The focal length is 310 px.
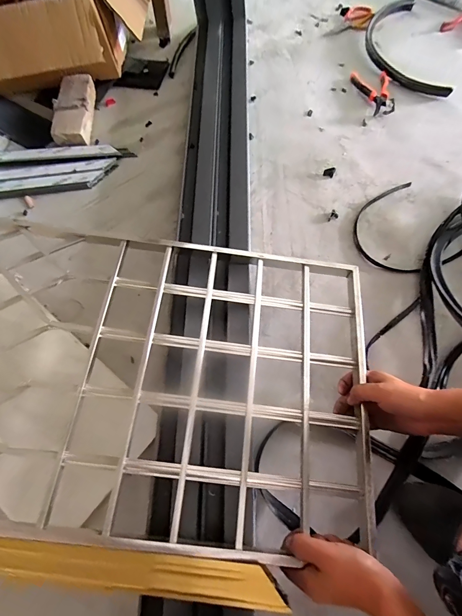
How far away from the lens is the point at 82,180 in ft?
2.25

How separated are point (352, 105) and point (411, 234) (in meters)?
0.42

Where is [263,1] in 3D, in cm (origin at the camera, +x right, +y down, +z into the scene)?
(10.6, -99.3, 99.2)

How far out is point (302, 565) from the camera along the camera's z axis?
0.35 metres

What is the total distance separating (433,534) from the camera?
0.40m

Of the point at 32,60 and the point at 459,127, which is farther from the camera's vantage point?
the point at 459,127

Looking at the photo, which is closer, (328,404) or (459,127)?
(328,404)

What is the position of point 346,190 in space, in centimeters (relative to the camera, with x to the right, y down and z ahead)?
(26.5, -26.9, 70.0)

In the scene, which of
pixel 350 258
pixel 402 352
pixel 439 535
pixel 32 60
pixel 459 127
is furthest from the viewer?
pixel 459 127

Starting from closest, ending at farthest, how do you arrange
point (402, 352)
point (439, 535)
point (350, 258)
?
point (439, 535)
point (402, 352)
point (350, 258)

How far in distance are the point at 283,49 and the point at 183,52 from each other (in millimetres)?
293

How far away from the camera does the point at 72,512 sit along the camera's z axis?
41.6 cm

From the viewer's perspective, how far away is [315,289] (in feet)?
1.96

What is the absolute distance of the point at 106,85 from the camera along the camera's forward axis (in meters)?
0.84

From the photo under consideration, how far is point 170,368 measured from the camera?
488mm

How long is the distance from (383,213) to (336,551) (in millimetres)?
616

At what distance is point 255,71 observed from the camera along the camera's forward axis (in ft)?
2.80

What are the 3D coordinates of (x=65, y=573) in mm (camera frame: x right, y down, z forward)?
(-181, 290, 335)

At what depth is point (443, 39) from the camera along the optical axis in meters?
0.89

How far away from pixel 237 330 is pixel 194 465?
199 mm

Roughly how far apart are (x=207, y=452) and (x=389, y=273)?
18.48 inches

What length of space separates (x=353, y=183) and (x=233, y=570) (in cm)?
73.6

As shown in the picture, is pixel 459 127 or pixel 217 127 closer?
pixel 217 127
